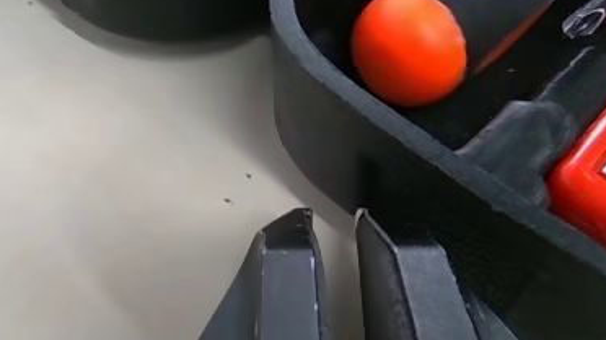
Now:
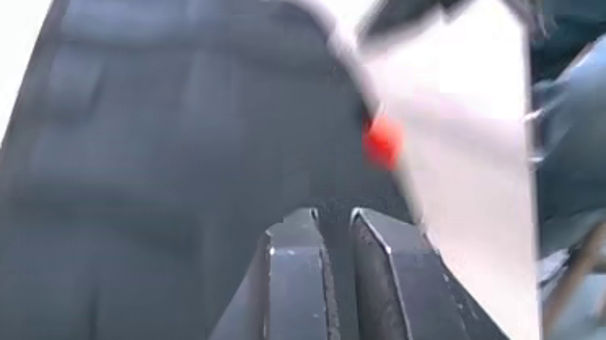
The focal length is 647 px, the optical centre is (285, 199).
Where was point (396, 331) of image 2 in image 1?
on the gripper
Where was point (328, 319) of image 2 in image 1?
on the gripper
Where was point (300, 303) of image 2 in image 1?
on the gripper
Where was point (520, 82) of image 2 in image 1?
out of view
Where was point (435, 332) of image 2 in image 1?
on the gripper
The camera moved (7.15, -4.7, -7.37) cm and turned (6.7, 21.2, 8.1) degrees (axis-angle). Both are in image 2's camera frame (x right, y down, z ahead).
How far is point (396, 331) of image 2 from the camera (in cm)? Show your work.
Match in image 1: it moves with the camera, so can't triangulate
Depth by eye ~ 6.7 cm
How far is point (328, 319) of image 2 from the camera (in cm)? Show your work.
Match in image 1: it moves with the camera, so can't triangulate
Depth by eye ~ 6.9 cm
